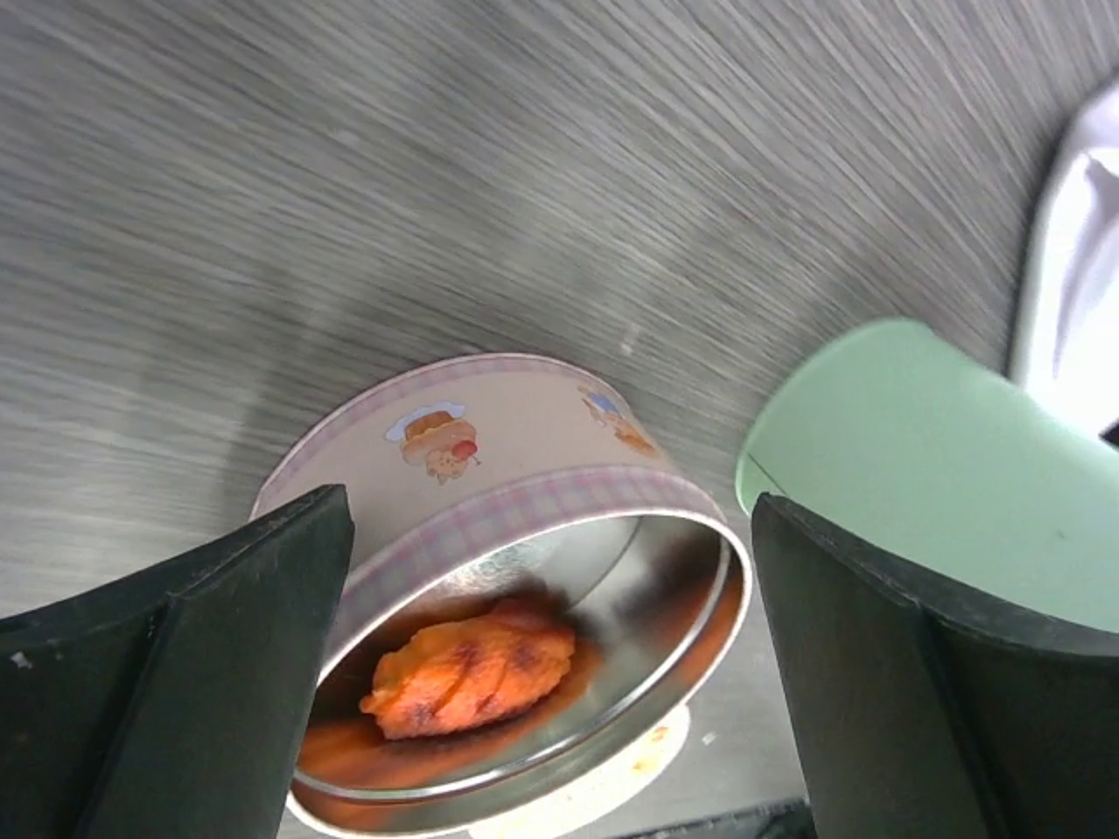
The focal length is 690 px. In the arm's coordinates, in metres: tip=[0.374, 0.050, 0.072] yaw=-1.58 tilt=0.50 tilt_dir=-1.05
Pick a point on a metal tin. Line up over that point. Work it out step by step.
Metal tin: at (502, 476)
Going straight down, the gripper lands at: (463, 370)
Error right in the picture ≈ -0.010 m (as if seen from straight overhead; perspective puts the point's pixel right of the landing spot)
Error up in the picture ≈ 0.009 m (as if seen from straight overhead; perspective puts the point's pixel below the landing spot)
Picture right, in the arm's axes = (cos(yaw), sin(yaw)) = (cos(-1.58), sin(-1.58)) = (-0.009, -1.000)
Picture up, in the arm's axes = (-sin(yaw), cos(yaw)) = (1.000, -0.009)
Move = error right × picture right + error up × picture up = -0.010 × (-0.009, -1.000) + 0.009 × (1.000, -0.009) = (0.009, 0.010) m
Goal = tip + move = (0.374, 0.050) + (0.009, 0.010) = (0.383, 0.060) m
Length of the move = √(0.009² + 0.010²) = 0.013 m
Lined up before moving (within 0.02 m)? 0.013 < 0.02, so yes
